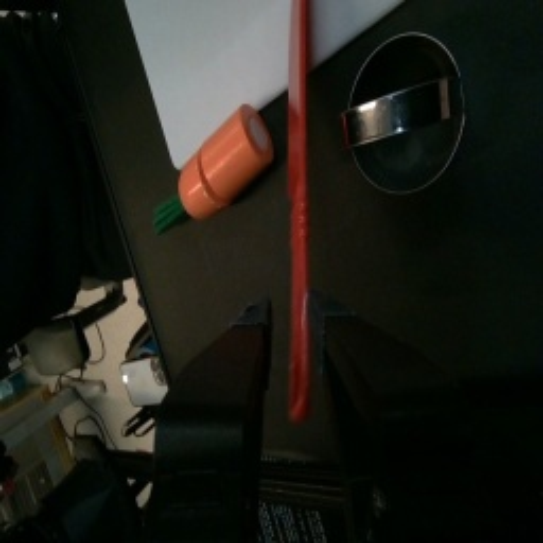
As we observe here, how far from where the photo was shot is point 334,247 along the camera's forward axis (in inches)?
8.72

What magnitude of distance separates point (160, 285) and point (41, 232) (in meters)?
0.360

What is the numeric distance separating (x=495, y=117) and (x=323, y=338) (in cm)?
12.6

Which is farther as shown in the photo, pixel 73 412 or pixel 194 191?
pixel 73 412

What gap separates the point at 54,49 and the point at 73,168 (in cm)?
14.9

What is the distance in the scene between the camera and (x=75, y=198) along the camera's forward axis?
588 mm

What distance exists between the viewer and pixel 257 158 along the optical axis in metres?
0.212

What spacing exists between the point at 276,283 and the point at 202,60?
0.135 meters

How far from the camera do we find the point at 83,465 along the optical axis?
1.470 ft

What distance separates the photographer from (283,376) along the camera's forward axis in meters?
0.272

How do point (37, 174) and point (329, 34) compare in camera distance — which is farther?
point (37, 174)

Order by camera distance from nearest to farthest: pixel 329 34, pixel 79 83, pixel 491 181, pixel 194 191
pixel 491 181
pixel 329 34
pixel 194 191
pixel 79 83

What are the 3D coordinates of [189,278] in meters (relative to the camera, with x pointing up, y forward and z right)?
(-0.004, 0.304, -0.077)

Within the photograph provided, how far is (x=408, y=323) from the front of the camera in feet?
0.677

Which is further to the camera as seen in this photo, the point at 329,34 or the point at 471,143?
the point at 329,34

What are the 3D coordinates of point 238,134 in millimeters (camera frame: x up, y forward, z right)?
(65, 209, -22)

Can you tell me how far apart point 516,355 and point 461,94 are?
4.58 inches

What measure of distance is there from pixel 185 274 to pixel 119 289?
65.8 centimetres

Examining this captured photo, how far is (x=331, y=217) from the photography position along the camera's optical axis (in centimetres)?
21.8

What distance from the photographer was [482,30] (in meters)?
0.156

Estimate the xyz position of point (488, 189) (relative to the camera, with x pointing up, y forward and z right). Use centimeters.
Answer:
(3.2, 16.9, 11.1)

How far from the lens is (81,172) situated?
1.934 ft

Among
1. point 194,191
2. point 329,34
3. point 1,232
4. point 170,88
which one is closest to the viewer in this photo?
point 329,34
